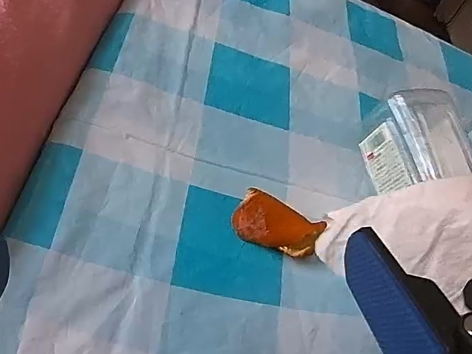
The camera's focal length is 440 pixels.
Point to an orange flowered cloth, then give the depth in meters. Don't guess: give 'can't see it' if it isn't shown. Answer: can't see it
Quick check: the orange peel wider than 0.044m? Return a boolean. Don't guess: give 'can't see it' if it isn't shown. Answer: false
